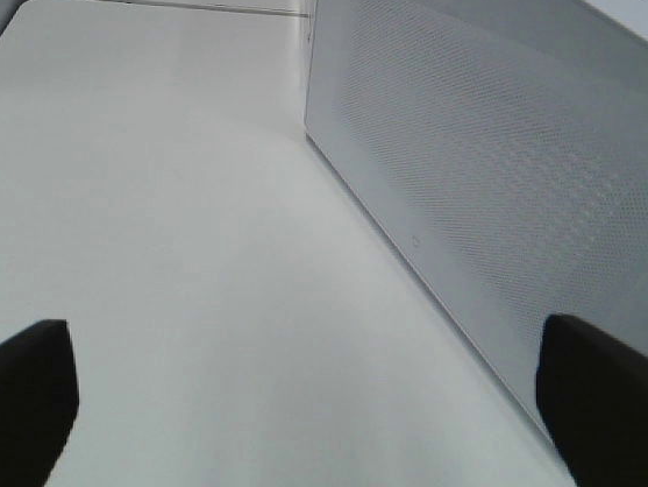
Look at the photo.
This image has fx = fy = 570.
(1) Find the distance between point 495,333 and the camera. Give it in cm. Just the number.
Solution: 38.9
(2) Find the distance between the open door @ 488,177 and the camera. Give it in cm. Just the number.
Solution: 34.2
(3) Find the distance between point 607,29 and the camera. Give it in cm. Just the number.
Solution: 24.4
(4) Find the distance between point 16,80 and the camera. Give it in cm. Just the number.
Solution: 55.7
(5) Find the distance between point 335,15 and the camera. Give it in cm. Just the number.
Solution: 42.5
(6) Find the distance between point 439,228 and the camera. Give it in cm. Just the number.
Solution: 40.3
